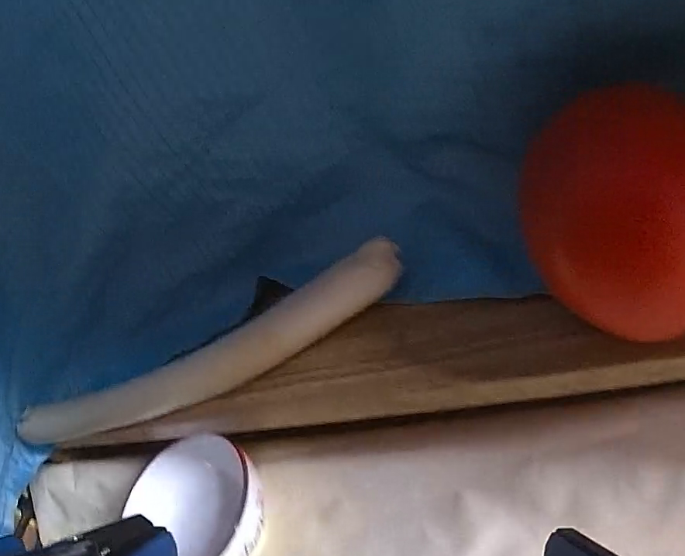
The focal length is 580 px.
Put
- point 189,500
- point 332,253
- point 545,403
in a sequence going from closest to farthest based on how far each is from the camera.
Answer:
point 545,403 → point 332,253 → point 189,500

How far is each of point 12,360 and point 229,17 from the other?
216mm

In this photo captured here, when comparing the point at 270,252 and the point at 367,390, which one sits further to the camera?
the point at 270,252

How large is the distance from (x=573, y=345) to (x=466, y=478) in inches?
3.25

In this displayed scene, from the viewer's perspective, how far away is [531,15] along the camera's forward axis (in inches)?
5.55

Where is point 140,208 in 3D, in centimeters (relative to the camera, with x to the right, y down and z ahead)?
(-9.1, -3.4, 25.1)

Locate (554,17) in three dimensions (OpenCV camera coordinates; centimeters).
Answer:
(5.5, -7.3, 13.9)

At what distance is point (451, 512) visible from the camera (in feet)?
0.703

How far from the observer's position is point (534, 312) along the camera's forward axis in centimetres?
18.5

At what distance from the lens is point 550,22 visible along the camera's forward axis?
14.0 cm

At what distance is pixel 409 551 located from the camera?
0.697 ft

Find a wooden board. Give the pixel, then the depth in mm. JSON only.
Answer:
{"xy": [431, 353], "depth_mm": 198}

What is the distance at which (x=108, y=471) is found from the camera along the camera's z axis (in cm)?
32.1

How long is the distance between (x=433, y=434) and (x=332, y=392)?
2.22 inches

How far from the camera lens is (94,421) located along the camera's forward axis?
0.875 ft

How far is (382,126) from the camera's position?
0.683 ft

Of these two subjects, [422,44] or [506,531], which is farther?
[506,531]

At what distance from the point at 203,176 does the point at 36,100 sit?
0.275ft
